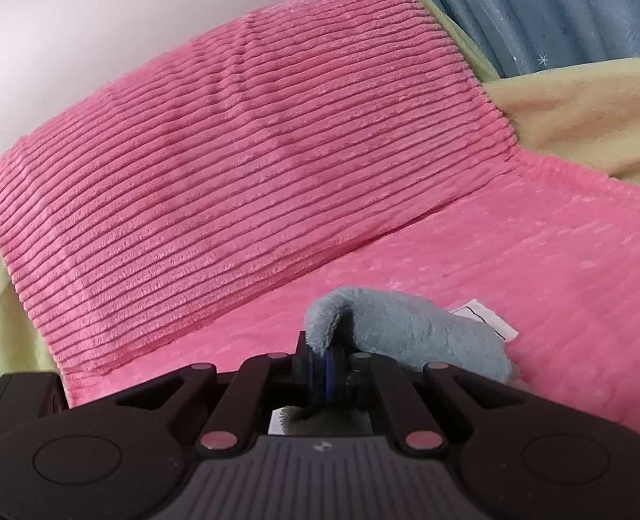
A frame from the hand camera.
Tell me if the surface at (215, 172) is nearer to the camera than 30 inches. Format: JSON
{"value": true}
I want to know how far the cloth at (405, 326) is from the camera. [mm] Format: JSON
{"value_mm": 119}
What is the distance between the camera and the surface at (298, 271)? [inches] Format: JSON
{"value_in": 19}
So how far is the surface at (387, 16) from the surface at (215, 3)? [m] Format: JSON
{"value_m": 0.35}
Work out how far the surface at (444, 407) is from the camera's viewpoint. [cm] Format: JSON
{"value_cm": 7}
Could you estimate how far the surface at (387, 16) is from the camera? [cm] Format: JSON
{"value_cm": 48}
